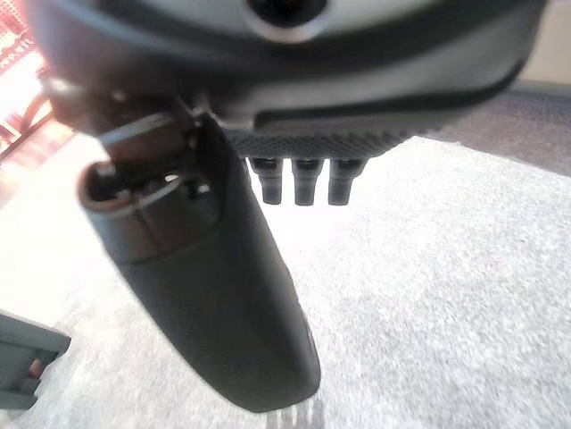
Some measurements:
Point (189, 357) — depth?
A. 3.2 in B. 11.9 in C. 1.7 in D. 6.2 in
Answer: A. 3.2 in
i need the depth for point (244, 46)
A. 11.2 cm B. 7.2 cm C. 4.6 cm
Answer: C. 4.6 cm
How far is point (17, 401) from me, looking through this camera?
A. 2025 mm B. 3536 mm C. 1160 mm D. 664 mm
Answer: D. 664 mm
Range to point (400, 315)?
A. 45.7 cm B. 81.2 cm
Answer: A. 45.7 cm
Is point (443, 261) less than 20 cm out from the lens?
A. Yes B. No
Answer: B. No
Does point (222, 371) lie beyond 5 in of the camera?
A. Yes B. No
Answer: B. No
